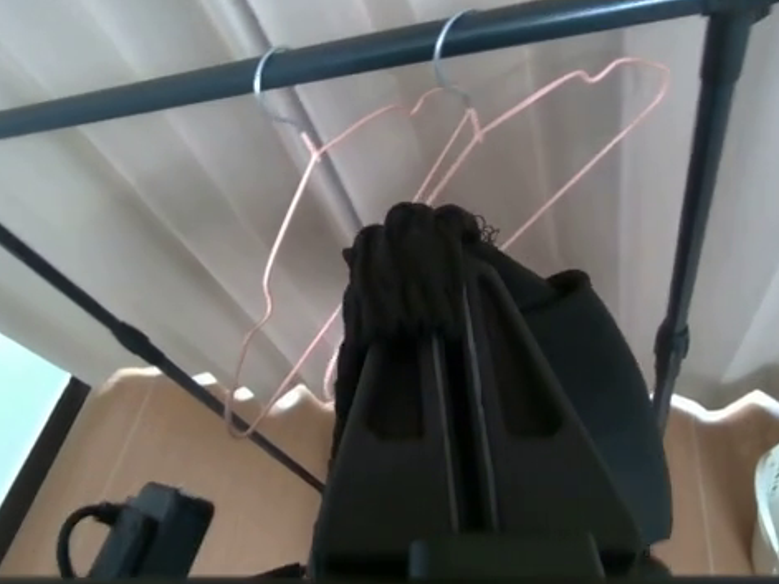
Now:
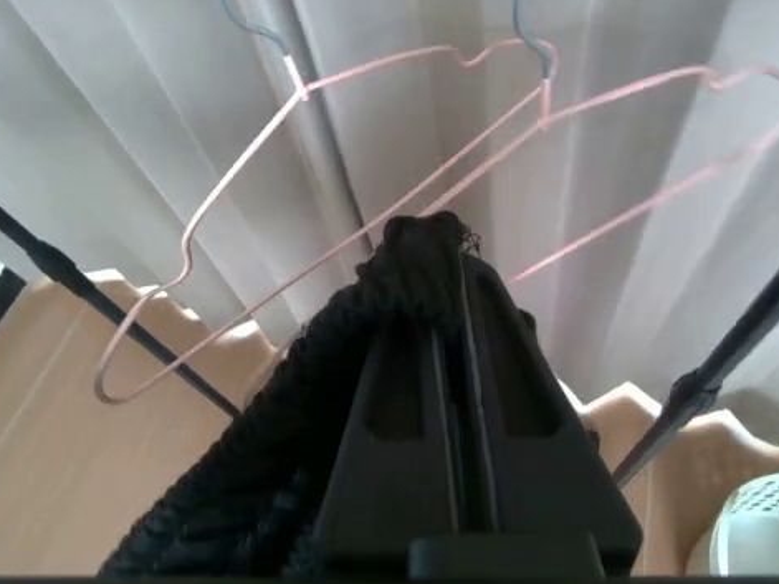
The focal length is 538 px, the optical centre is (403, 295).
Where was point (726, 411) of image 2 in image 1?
[757, 391]
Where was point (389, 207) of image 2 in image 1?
hidden
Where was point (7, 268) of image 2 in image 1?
[74, 377]
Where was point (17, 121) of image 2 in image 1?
[85, 237]
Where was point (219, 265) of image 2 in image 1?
[264, 334]
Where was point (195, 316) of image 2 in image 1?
[249, 394]
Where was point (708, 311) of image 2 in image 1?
[704, 293]
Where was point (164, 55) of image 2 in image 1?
[204, 159]
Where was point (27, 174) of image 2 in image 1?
[93, 282]
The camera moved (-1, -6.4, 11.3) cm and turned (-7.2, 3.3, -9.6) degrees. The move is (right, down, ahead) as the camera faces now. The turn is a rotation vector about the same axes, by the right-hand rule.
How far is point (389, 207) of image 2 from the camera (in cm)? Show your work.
In image 1: hidden, so can't triangulate
Estimated depth ≈ 79.9 cm
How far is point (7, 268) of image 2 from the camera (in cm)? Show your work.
In image 1: (74, 377)
Lens distortion: small
With the camera's turn undone = (74, 377) rotated by (7.2, -3.3, 9.6) degrees = (28, 251)
Shift in x = 28 − 7 = 21 px
Pixels from centre = 28 − 403 = -375 px
Depth = (focal length × move right − pixels from centre × move ahead) ÷ shift = (538 × (-1) − (-375) × 11.3) ÷ 21 = (-538 − (-4237.5)) ÷ 21 = 3699.5 ÷ 21 = 176.2 cm
